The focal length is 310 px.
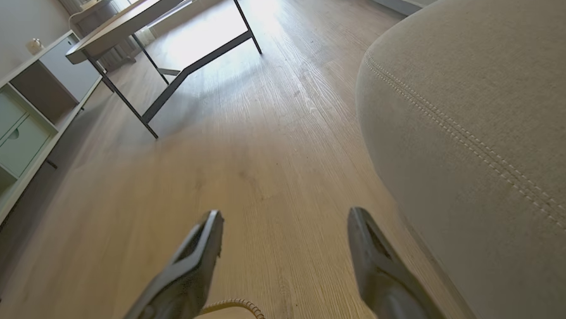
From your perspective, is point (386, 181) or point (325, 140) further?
point (325, 140)

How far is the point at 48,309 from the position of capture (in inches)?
36.75

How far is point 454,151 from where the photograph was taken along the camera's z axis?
0.276 m

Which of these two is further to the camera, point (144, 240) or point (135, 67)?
point (135, 67)

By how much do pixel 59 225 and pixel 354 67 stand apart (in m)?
1.364

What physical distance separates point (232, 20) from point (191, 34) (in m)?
0.491

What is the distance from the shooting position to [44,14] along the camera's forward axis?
2602 mm

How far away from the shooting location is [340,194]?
2.449 feet

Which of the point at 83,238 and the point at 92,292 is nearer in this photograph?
the point at 92,292

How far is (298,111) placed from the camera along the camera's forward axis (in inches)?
43.33

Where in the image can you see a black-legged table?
(163, 9)

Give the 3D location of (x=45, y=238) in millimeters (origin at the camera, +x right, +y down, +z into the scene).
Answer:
(-993, 331, 1281)

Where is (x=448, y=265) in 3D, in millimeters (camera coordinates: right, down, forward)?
(195, 125, 365)

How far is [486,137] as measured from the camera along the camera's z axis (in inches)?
9.94

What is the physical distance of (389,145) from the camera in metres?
0.404

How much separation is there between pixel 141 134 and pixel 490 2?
5.209 ft

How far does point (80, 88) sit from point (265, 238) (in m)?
1.918

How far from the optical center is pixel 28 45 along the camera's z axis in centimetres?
213.0
